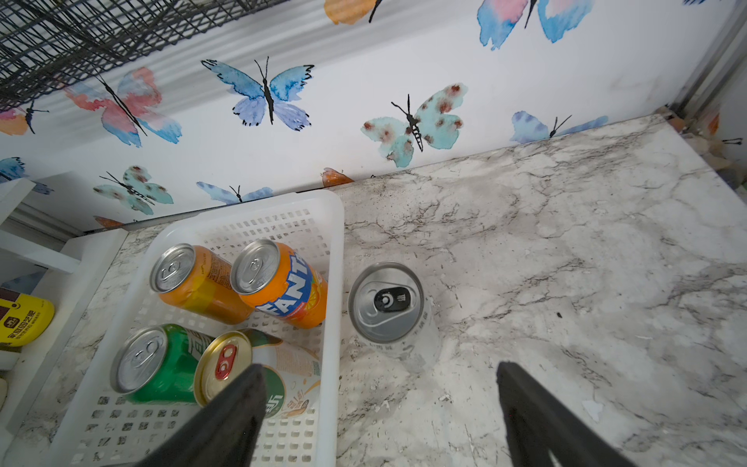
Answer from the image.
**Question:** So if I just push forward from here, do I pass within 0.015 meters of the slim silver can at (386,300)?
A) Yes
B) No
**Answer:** B

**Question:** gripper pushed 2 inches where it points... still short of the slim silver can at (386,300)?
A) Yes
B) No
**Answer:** A

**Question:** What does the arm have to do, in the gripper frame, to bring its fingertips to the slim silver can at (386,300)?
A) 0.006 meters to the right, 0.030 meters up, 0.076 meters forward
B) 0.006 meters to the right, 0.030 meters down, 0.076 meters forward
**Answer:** B

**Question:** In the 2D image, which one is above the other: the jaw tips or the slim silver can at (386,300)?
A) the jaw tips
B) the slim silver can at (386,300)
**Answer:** B

